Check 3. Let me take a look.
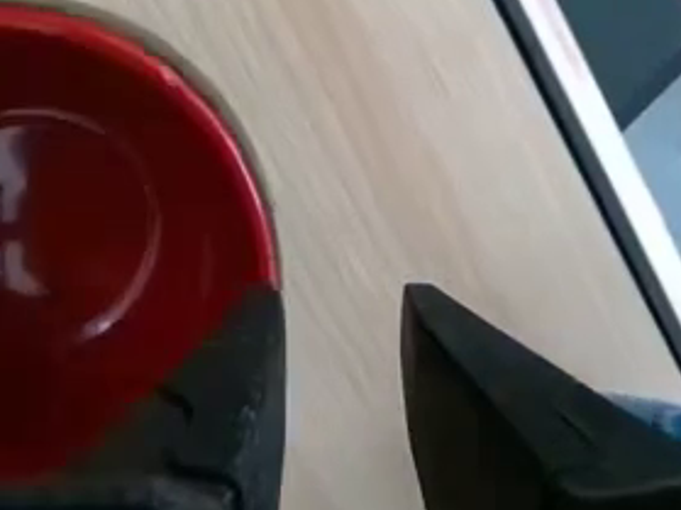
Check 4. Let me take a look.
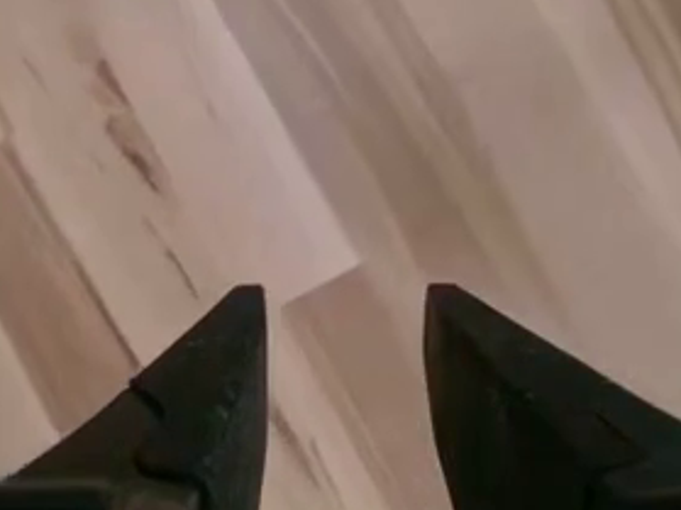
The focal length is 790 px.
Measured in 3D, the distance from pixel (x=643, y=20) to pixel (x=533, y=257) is 3.1 inches.
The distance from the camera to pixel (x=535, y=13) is 9.5 inches.
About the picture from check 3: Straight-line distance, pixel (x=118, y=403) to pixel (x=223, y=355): 3.8 inches.
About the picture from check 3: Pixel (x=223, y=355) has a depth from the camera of 3.2 inches.
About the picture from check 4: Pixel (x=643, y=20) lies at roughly 9.4 inches from the camera.
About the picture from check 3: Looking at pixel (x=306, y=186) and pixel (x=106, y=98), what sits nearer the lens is pixel (x=106, y=98).
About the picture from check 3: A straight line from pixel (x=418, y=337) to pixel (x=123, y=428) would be 1.5 inches long.
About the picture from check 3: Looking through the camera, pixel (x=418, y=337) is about 3.7 inches away.
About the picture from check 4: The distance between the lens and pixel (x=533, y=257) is 10.0 inches.
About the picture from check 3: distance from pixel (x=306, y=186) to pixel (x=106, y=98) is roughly 3.1 inches
